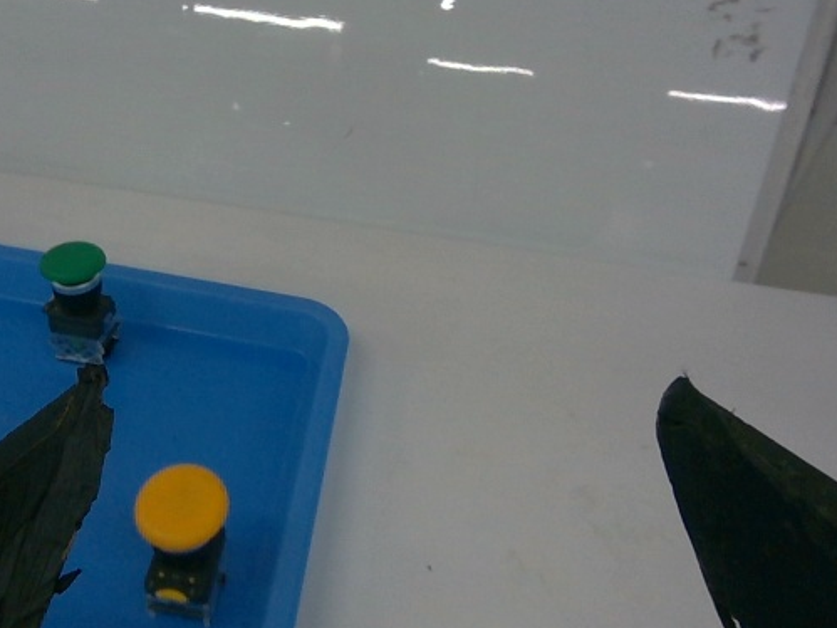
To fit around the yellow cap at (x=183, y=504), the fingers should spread 37 mm.
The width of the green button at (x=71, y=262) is 37 mm.
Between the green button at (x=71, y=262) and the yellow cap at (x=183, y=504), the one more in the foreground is the yellow cap.
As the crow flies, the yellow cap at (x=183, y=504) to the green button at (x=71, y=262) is 180 mm.
